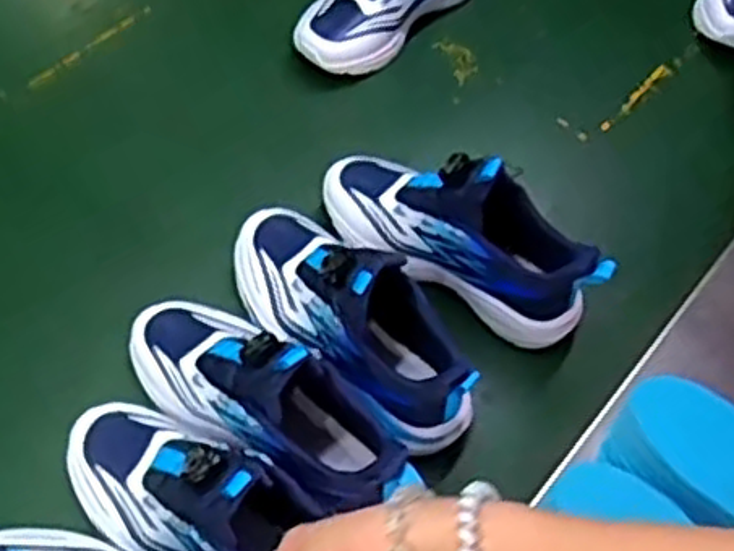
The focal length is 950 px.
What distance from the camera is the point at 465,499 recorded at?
1.442 ft

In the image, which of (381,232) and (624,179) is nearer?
(381,232)

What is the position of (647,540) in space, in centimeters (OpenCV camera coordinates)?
(12.3, 11.6, 41.4)

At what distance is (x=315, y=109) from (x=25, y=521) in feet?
1.528

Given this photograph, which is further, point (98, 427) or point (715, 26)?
point (715, 26)

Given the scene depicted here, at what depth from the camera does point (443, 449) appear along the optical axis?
732mm

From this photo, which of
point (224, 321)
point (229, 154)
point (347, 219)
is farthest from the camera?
point (229, 154)

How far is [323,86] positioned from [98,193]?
0.242m

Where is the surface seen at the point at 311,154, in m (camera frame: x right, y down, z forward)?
(-0.053, -0.116, 0.916)

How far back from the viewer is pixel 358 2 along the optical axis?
907 millimetres

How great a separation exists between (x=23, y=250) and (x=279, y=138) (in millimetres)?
258

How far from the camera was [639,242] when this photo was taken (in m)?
0.893

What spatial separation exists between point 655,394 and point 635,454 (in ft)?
0.172

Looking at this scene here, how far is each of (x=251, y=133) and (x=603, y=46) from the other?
37.2cm

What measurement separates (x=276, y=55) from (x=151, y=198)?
0.658 ft

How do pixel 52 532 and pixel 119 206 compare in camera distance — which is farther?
pixel 119 206

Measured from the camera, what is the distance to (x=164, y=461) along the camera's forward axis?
651mm

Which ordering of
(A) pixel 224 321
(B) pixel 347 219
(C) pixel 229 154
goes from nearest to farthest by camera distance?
(A) pixel 224 321 → (B) pixel 347 219 → (C) pixel 229 154

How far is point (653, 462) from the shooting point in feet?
2.231

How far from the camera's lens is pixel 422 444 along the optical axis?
72.0 cm

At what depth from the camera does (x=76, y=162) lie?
2.916 feet

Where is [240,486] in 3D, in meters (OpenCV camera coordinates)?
(-0.076, 0.127, 0.574)

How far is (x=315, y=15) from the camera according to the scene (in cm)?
90.8
